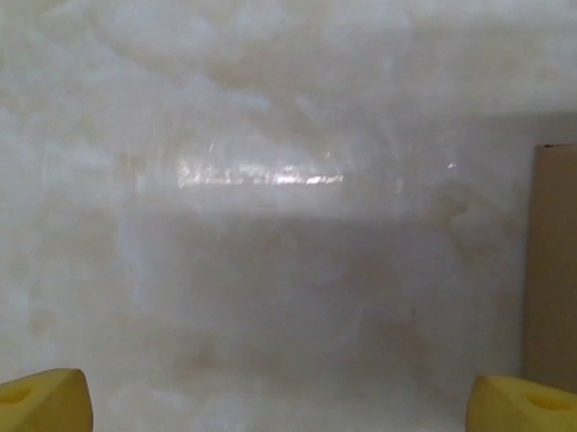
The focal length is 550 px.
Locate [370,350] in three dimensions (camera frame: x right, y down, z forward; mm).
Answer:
(31, 51, 208)

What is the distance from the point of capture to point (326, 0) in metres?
0.195

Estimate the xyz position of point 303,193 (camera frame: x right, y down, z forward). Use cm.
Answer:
(0.6, -0.8, 20.5)

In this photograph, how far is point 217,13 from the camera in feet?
0.659

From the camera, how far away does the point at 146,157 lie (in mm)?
212

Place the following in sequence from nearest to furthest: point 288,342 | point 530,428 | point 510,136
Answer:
point 530,428
point 510,136
point 288,342

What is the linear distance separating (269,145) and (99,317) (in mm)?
100

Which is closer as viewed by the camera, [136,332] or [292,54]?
[292,54]

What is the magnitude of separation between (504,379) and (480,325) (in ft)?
0.393

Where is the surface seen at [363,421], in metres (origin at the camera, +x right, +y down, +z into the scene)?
(0.029, 0.079, 0.212)

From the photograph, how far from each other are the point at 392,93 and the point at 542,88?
0.051 meters

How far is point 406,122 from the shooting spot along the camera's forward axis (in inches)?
7.72

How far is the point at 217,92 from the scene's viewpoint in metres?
0.205

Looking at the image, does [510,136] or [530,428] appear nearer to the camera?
[530,428]

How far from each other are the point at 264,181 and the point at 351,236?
0.038 m

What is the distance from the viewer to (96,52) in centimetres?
21.0

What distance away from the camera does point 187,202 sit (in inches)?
8.34

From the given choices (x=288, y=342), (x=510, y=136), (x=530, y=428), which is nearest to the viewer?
(x=530, y=428)

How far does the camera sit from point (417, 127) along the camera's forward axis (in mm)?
196

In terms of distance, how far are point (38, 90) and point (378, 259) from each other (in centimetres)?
15.0

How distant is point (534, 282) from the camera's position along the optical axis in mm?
188

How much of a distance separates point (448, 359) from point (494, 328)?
0.79 inches

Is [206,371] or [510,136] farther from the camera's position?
[206,371]
